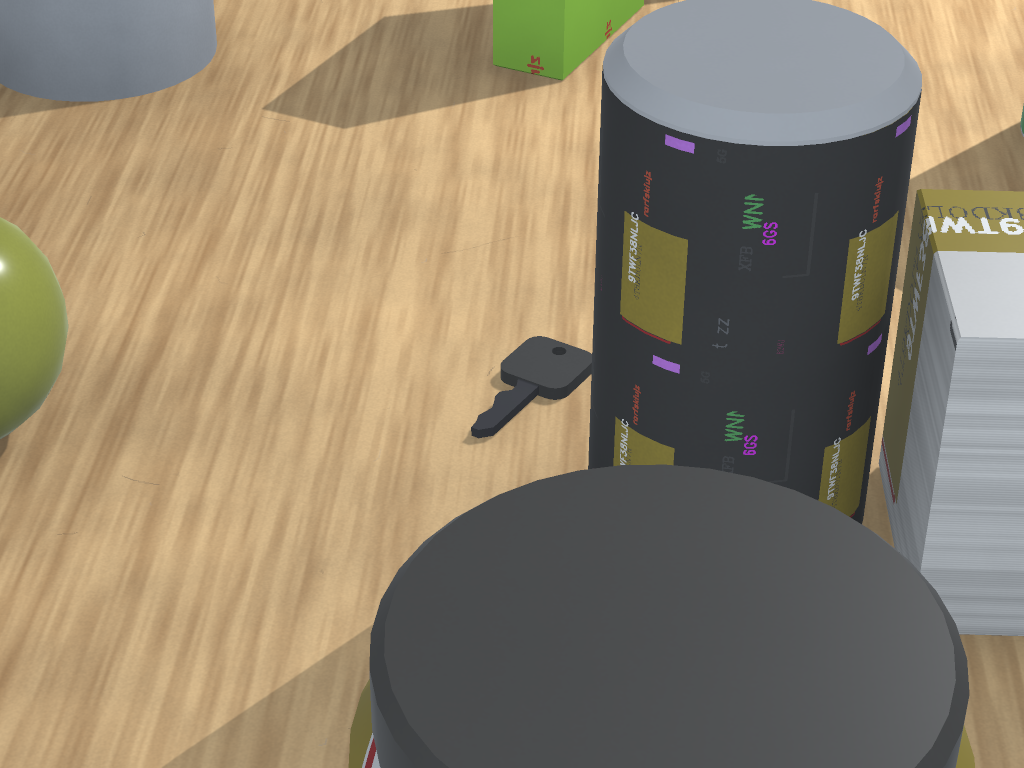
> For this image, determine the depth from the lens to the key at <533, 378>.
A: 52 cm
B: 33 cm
A
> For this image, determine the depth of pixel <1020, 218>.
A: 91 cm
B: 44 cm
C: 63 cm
B
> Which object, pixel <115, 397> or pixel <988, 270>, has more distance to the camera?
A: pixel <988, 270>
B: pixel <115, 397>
B
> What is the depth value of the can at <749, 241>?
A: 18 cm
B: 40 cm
B
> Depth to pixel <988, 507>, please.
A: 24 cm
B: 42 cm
B
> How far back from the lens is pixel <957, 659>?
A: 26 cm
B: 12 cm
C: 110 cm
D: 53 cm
A
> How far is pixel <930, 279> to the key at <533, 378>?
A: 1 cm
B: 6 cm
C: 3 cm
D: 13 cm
D
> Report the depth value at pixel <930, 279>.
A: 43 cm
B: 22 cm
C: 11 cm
A
